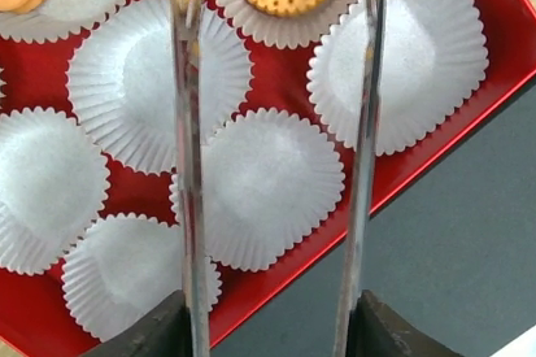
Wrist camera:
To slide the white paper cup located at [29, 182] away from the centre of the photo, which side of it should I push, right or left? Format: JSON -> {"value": "right"}
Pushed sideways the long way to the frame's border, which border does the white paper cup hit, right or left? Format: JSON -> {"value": "right"}
